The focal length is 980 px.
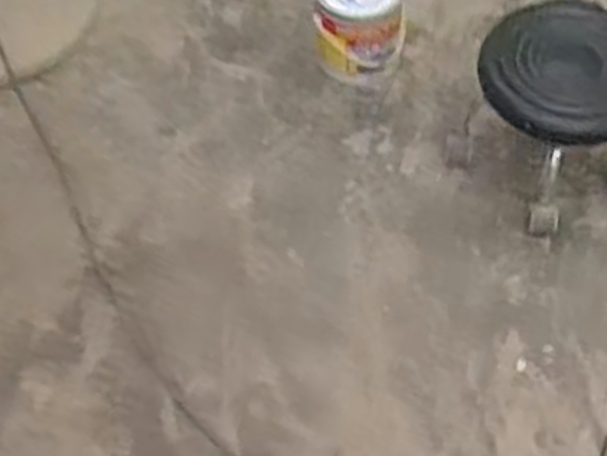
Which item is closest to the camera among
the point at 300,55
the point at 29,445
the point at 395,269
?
the point at 29,445

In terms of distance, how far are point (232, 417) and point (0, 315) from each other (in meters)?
0.404

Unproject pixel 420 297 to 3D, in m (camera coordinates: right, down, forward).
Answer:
(0.190, 0.114, 1.579)

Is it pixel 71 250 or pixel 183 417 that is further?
pixel 71 250

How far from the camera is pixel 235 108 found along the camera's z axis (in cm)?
180.0

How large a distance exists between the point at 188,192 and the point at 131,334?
0.282 metres

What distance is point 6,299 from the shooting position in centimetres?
161.8

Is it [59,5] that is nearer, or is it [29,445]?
[29,445]

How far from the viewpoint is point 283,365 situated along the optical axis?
1.559 metres

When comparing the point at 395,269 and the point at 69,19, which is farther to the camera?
the point at 69,19

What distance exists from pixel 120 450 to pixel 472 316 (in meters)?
0.576

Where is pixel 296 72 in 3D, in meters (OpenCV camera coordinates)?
(-0.011, -0.280, 1.803)

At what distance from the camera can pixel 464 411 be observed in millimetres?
1475

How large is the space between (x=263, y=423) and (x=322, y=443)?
99 millimetres

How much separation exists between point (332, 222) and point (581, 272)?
0.422m

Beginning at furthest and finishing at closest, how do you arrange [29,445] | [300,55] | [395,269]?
[300,55] > [395,269] > [29,445]

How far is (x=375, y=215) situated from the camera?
164.8 centimetres

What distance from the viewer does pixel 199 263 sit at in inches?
65.27

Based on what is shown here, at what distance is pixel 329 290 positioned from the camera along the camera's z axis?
161.3cm

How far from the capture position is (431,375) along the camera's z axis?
1.512 m

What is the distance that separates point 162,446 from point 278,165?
0.533 m

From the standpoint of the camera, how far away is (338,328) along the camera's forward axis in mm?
1582

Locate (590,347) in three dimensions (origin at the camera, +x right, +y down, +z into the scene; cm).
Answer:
(44.9, 18.6, 149.5)
